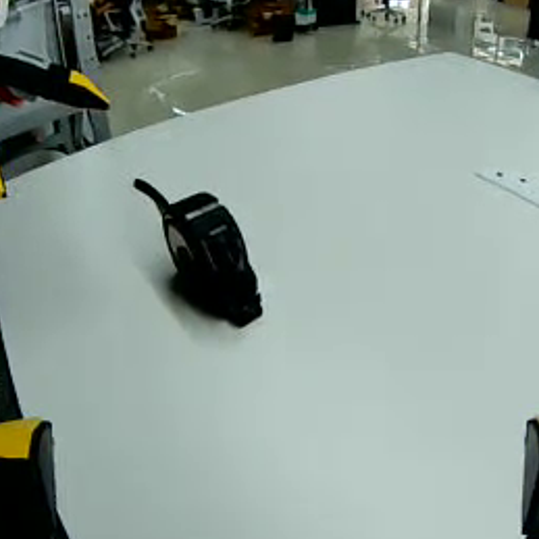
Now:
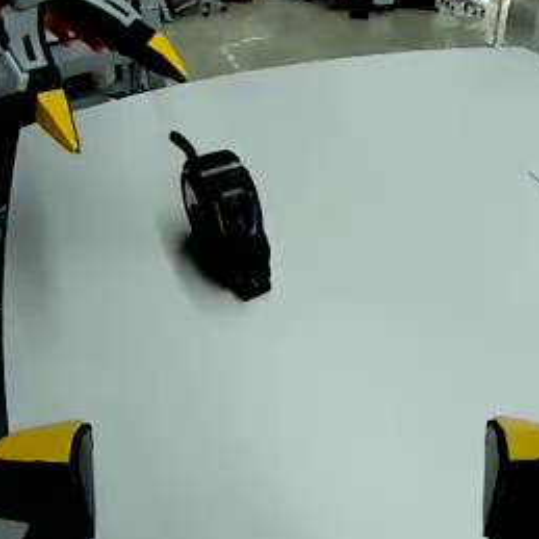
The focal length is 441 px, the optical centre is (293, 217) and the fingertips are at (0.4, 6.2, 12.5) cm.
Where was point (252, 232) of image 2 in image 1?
[240, 265]
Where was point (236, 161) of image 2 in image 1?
[214, 201]
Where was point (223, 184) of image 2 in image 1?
[208, 224]
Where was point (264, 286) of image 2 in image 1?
[256, 311]
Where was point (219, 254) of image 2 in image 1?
[211, 291]
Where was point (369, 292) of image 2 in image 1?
[351, 304]
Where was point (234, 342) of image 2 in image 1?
[234, 369]
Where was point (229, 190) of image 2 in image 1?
[214, 229]
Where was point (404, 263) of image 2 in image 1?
[378, 274]
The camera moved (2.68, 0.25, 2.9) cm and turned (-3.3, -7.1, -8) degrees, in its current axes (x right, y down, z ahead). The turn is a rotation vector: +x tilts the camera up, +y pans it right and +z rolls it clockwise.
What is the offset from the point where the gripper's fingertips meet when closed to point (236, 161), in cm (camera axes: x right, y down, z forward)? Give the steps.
Same point in image 1: (214, 201)
Lens distortion: small
Corrected for the turn = (214, 201) rotated by (3.3, 7.1, 8) degrees = (274, 169)
Shift in x = 274 − 236 = 38 px
Pixels from centre = 274 − 293 = -19 px
Depth = (focal length × move right − pixels from centre × move ahead) ÷ shift = (441 × 2.68 − (-19) × 2.9) ÷ 38 = (1181.88 − (-55.1)) ÷ 38 = 1236.98 ÷ 38 = 32.6 cm
Right of the camera = (x − centre x) × depth ÷ focal length = (236 − 293) × 32.6 ÷ 441 = -4.2 cm
Down from the camera = (y − centre y) × depth ÷ focal length = (161 − 217) × 32.6 ÷ 441 = -4.1 cm
From the fingertips = (right, down, depth) − fingertips = (-4.2, -4.1, 32.6) − (0.4, 6.2, 12.5) = (-4.6, -10.3, 20.1) cm
Between the fingers? no
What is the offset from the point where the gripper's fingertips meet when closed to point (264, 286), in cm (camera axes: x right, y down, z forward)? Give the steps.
Same point in image 1: (256, 311)
Lens distortion: small
Corrected for the turn = (256, 311) rotated by (3.3, 7.1, 8) degrees = (300, 282)
Shift in x = 300 − 264 = 36 px
Pixels from centre = 300 − 293 = 7 px
Depth = (focal length × move right − pixels from centre × move ahead) ÷ shift = (441 × 2.68 − 7 × 2.9) ÷ 36 = (1181.88 − 20.3) ÷ 36 = 1161.58 ÷ 36 = 32.3 cm
Right of the camera = (x − centre x) × depth ÷ focal length = (264 − 293) × 32.3 ÷ 441 = -2.1 cm
Down from the camera = (y − centre y) × depth ÷ focal length = (286 − 217) × 32.3 ÷ 441 = 5.1 cm
From the fingertips = (right, down, depth) − fingertips = (-2.1, 5.1, 32.3) − (0.4, 6.2, 12.5) = (-2.5, -1.1, 19.8) cm
Between the fingers? no
